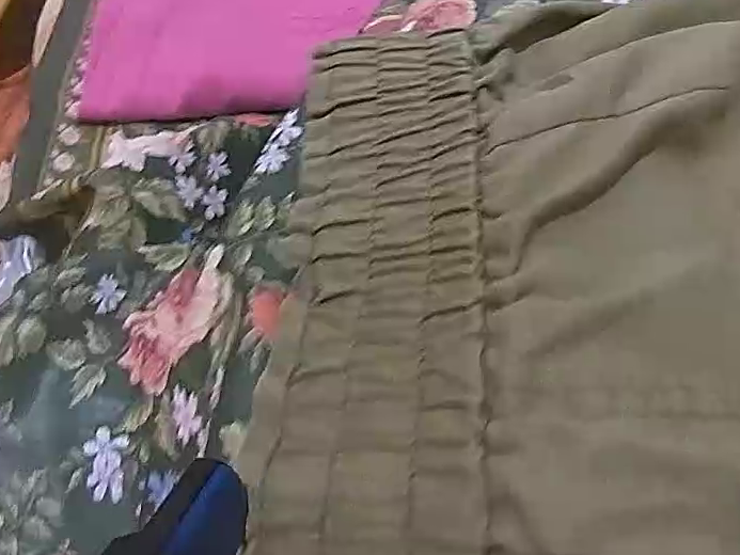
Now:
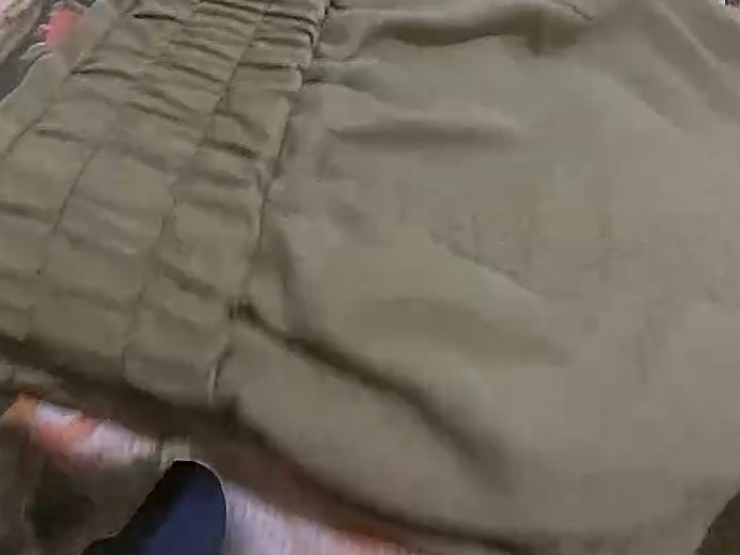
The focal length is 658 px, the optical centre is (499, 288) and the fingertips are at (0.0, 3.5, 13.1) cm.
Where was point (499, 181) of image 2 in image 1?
[690, 311]
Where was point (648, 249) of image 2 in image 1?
out of view
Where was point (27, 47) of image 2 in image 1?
[243, 336]
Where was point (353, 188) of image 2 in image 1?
[560, 402]
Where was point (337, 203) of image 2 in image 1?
[550, 424]
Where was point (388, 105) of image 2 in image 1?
[567, 301]
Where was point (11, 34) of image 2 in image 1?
[226, 329]
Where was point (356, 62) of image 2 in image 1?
[524, 270]
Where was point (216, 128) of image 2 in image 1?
[425, 392]
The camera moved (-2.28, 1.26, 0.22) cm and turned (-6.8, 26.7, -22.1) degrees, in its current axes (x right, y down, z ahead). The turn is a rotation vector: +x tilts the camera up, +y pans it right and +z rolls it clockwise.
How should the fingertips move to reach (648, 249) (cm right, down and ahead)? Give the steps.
In image 1: out of view, so can't triangulate
Estimated depth ≈ 14.9 cm
Right of the camera = (x − centre x) × depth / focal length = (648 − 499) × 14.9 / 658 = 3.4 cm
Down from the camera = (y − centre y) × depth / focal length = (249 − 288) × 14.9 / 658 = -0.9 cm
From the fingertips = (right, down, depth) − fingertips = (3.4, -0.9, 14.9) − (0.0, 3.5, 13.1) = (3.4, -4.4, 1.8) cm
Between the fingers? no
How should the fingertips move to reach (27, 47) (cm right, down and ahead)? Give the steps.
In image 1: (243, 336)
Lens distortion: too large to triangulate
Estimated depth ≈ 11.7 cm
Right of the camera ≈ -11.1 cm
Down from the camera ≈ -5.7 cm
From the fingertips = (right, down, depth) − fingertips = (-11.1, -5.7, 11.7) − (0.0, 3.5, 13.1) = (-11.1, -9.2, -1.4) cm
Between the fingers? no
